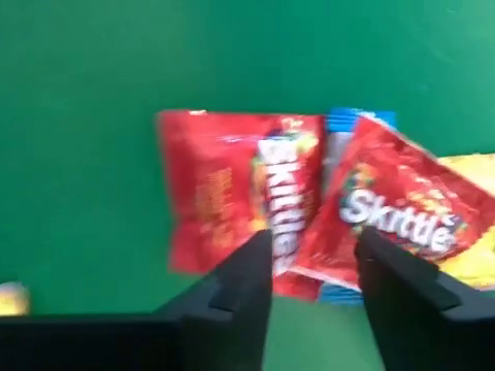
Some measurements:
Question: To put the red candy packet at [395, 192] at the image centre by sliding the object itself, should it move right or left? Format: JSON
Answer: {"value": "left"}

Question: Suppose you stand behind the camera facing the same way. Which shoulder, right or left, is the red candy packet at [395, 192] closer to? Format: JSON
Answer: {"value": "right"}

